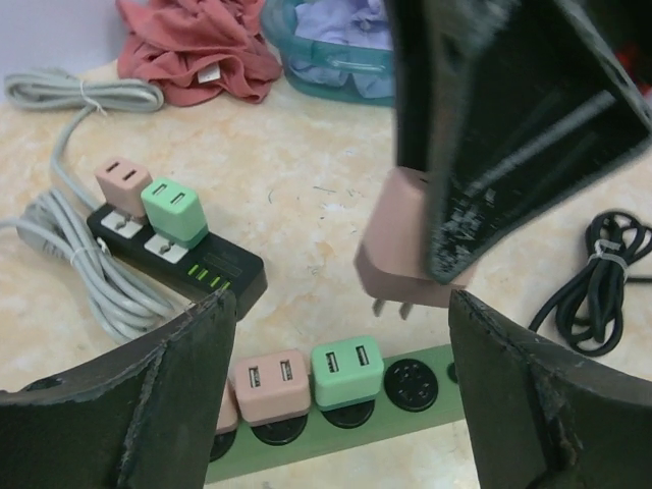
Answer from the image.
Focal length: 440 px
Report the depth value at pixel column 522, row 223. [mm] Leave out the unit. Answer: 142
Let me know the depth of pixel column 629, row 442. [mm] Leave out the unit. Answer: 55
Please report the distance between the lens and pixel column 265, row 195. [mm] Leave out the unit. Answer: 444
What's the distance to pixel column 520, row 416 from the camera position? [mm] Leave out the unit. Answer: 89
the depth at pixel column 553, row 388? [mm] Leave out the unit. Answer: 75
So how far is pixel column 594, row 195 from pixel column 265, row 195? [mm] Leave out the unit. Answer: 347
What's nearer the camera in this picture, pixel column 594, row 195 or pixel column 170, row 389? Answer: pixel column 170, row 389
